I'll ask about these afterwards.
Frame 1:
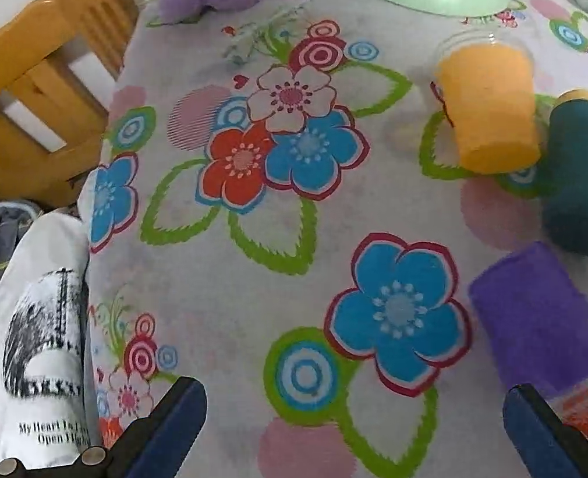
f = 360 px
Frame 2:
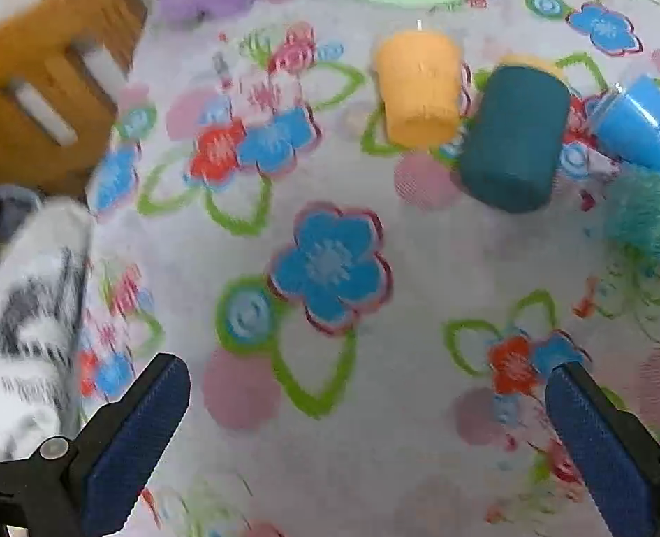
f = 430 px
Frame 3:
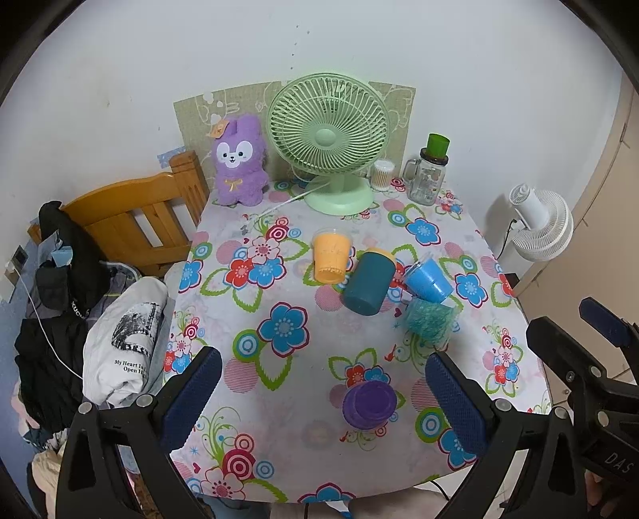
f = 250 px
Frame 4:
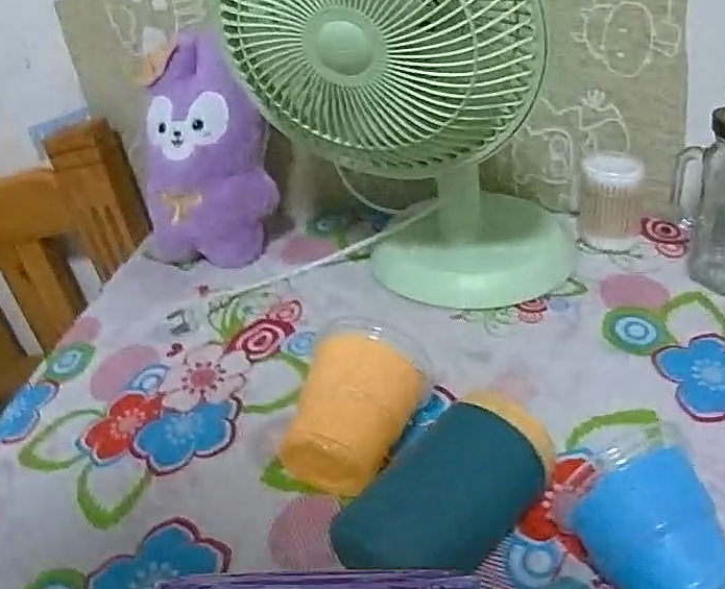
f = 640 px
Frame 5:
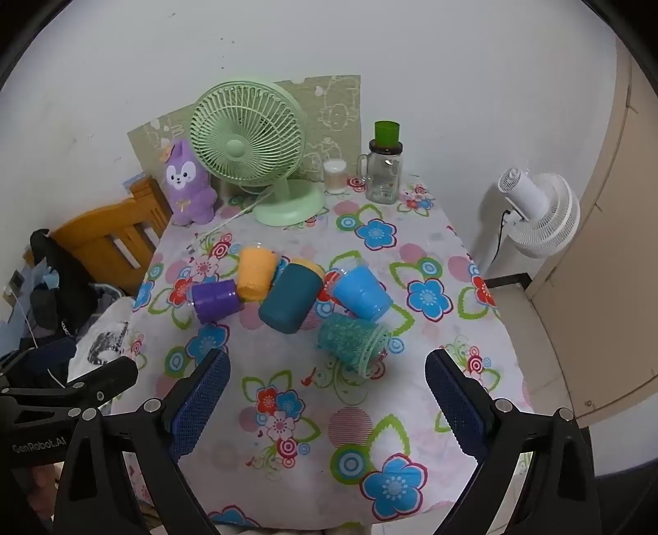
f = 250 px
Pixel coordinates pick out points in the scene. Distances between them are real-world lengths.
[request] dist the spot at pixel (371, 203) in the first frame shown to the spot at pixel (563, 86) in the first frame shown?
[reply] 22.5 cm
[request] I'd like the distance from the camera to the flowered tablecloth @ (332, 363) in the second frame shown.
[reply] 27.4 cm
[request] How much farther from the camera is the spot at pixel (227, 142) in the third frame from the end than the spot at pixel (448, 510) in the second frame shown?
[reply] 25.4 cm
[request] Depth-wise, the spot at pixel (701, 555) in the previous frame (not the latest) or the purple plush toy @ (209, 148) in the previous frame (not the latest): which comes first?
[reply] the spot at pixel (701, 555) in the previous frame (not the latest)
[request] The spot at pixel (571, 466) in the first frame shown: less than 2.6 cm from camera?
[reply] no
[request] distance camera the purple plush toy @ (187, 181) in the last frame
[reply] 49.8 cm
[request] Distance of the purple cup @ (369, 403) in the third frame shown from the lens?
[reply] 25.5 cm
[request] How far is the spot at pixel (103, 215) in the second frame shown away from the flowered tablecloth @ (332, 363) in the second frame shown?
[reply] 25.5 cm
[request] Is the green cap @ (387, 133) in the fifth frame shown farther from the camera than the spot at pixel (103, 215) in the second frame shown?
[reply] yes
